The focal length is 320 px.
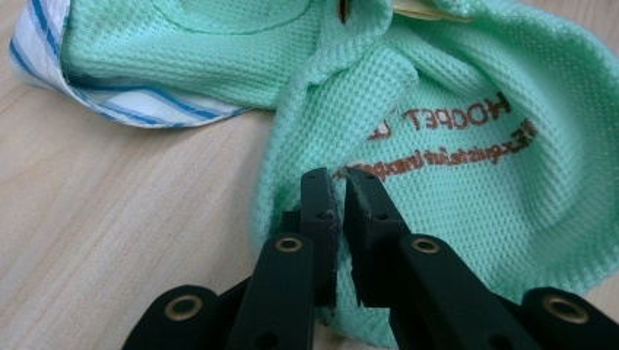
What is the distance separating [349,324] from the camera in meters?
0.08

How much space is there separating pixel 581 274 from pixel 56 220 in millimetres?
163

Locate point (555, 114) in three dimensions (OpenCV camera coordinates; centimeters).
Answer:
(8.2, -2.0, 10.4)

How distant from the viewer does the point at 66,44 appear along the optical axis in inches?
4.05

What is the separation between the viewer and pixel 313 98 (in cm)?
10.2

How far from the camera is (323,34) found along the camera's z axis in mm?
117

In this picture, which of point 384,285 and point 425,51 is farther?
point 425,51

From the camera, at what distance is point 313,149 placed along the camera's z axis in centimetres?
9.9

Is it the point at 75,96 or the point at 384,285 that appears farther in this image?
the point at 75,96

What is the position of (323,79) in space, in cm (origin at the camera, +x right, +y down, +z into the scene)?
(0.5, -3.0, 10.1)

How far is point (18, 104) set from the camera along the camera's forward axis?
11.1 centimetres

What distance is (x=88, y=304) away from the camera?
9.4 cm

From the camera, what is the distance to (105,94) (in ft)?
0.37

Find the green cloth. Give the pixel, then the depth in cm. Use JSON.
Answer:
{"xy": [453, 146], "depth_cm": 10.9}

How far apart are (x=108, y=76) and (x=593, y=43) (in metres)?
0.16

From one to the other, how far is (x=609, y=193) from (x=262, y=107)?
117mm

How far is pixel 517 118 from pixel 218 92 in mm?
108
